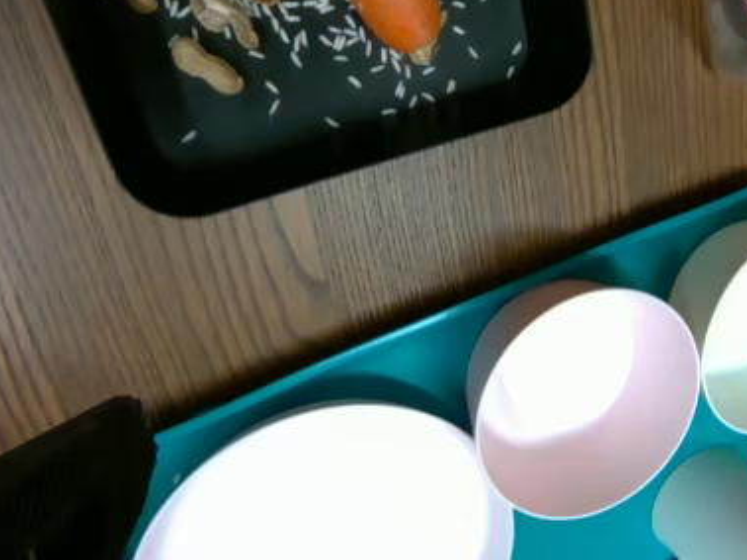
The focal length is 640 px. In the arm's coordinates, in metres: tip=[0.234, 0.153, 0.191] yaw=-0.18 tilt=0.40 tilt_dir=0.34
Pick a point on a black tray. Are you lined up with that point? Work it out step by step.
Black tray: pixel (261, 151)
Spot straight below the gripper: (306, 186)
Offset right in the picture ~ -0.014 m
Offset up in the picture ~ 0.010 m
Picture right, in the arm's axes = (cos(yaw), sin(yaw)) = (cos(-0.18), sin(-0.18)) = (0.984, -0.179)
Picture up, in the arm's axes = (-sin(yaw), cos(yaw)) = (0.179, 0.984)
Move = offset right * picture right + offset up * picture up = -0.014 * (0.984, -0.179) + 0.010 * (0.179, 0.984) = (-0.012, 0.012) m
Goal = tip + move = (0.234, 0.153) + (-0.012, 0.012) = (0.222, 0.165) m
Length of the move = sqrt((-0.012)**2 + 0.012**2) = 0.017 m
Lined up (within 0.02 m)? 0.017 < 0.02, so yes
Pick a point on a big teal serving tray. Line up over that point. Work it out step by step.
Big teal serving tray: pixel (406, 369)
Spot straight below the gripper: (306, 186)
Offset right in the picture ~ 0.046 m
Offset up in the picture ~ -0.100 m
Picture right, in the arm's axes = (cos(yaw), sin(yaw)) = (cos(-0.18), sin(-0.18)) = (0.984, -0.179)
Picture up, in the arm's axes = (-sin(yaw), cos(yaw)) = (0.179, 0.984)
Move = offset right * picture right + offset up * picture up = 0.046 * (0.984, -0.179) + (-0.100) * (0.179, 0.984) = (0.027, -0.107) m
Goal = tip + move = (0.234, 0.153) + (0.027, -0.107) = (0.261, 0.046) m
Length of the move = sqrt(0.027**2 + (-0.107)**2) = 0.110 m
Lined up to begin with (within 0.02 m)? 0.110 >= 0.02, so no
